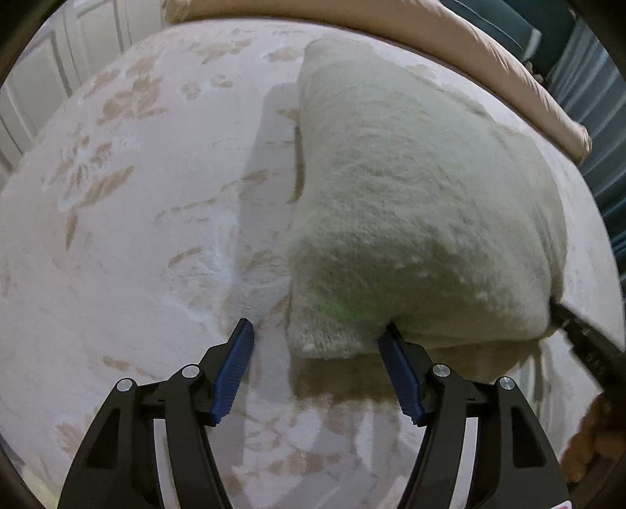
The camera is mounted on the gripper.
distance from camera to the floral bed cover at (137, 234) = 11.8 cm
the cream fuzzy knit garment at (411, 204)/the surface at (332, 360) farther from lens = the surface at (332, 360)
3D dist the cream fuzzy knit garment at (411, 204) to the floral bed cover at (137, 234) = 14.7 cm
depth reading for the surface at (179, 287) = 11.4 cm
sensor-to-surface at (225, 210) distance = 13.6 cm
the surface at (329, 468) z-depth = 9.2 cm
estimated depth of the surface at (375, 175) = 8.1 cm
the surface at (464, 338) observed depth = 10.7 cm
